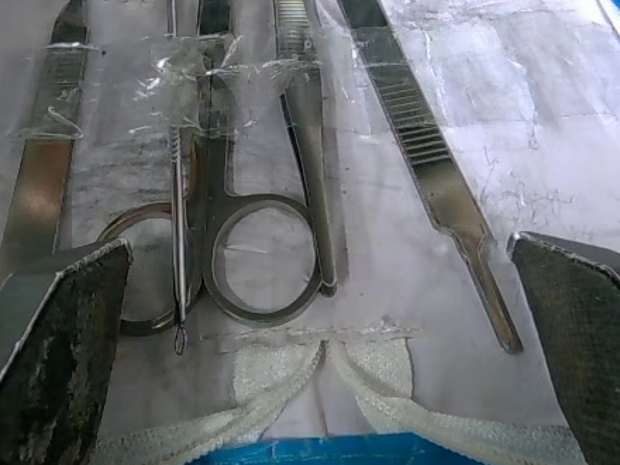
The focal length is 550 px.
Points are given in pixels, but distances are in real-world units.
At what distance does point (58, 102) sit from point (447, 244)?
3.48 inches

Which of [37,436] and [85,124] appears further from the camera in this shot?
[85,124]

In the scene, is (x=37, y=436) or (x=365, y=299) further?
(x=365, y=299)

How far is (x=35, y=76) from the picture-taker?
124 mm

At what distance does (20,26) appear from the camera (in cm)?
13.5

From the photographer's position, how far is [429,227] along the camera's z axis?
10.3 cm

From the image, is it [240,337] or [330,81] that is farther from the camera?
[330,81]

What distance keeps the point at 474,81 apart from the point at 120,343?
9.1 centimetres

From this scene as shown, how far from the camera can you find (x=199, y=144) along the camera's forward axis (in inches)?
4.41

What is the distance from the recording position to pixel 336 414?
84 mm

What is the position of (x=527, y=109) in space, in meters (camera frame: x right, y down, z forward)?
(0.046, -0.026, 0.120)

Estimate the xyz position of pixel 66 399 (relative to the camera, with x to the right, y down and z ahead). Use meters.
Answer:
(-0.031, 0.021, 0.069)

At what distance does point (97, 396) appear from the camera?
8.0 centimetres

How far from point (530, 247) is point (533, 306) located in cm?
1.1

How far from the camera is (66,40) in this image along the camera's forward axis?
0.428 ft

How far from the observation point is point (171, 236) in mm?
101

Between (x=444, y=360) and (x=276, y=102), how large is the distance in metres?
0.064

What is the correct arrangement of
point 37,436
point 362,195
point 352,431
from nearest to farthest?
point 37,436 < point 352,431 < point 362,195

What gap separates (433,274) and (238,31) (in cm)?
7.7

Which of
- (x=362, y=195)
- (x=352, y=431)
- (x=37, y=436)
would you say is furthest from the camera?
(x=362, y=195)

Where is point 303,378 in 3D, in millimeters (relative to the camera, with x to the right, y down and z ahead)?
(-1, 23, 87)

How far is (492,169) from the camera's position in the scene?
0.112m

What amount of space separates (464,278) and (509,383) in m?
0.019
